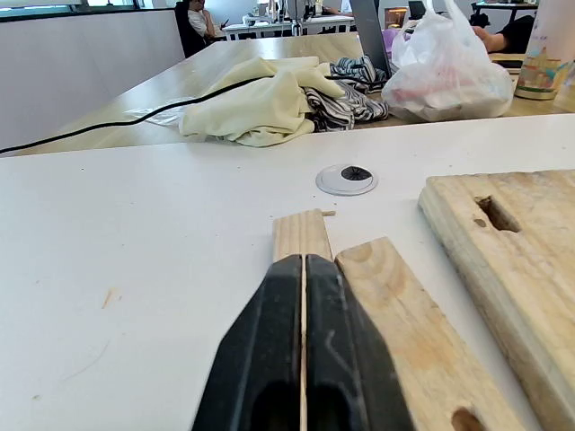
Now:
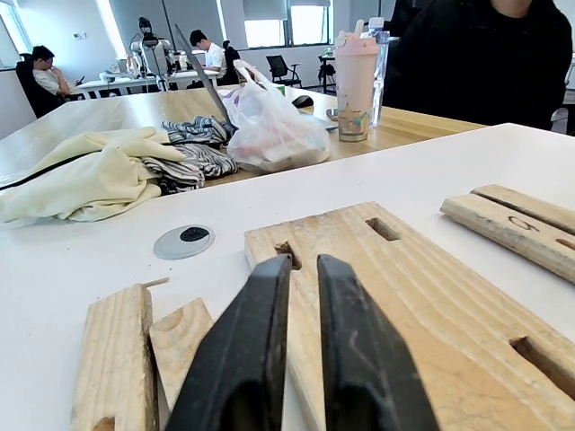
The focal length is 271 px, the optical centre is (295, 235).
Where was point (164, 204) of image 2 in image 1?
[321, 140]
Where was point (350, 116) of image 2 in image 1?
[543, 65]
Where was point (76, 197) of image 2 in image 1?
[248, 120]
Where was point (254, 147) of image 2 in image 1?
[417, 91]
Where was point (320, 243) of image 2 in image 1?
[541, 206]
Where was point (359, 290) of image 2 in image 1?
on the gripper
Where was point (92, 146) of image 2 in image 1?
[265, 71]
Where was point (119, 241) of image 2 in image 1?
[283, 168]
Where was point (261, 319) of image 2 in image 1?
on the gripper
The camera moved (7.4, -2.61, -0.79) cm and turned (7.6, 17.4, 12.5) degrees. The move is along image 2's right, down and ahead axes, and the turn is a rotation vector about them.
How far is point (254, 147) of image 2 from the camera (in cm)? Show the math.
Match in image 1: (417, 91)
Lens distortion: small
With the camera's turn undone = (417, 91) rotated by (-7.6, -17.4, -12.5) degrees = (298, 130)
Parallax in x = 298 - 254 = 44 px
Pixels from centre = 298 - 295 = 3 px
Depth = (focal length * move right - pixels from centre * move ahead) / parallax = (271 * 7.4 - 3 * (-0.79)) / 44 = (2005.4 - (-2.37)) / 44 = 2007.77 / 44 = 45.6 cm
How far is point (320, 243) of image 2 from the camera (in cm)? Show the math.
Match in image 1: (541, 206)
Lens distortion: small
With the camera's turn undone = (541, 206) rotated by (-7.6, -17.4, -12.5) degrees = (413, 209)
Parallax in x = 413 - 320 = 93 px
Pixels from centre = 413 - 295 = 118 px
Depth = (focal length * move right - pixels from centre * move ahead) / parallax = (271 * 7.4 - 118 * (-0.79)) / 93 = (2005.4 - (-93.22)) / 93 = 2098.62 / 93 = 22.6 cm
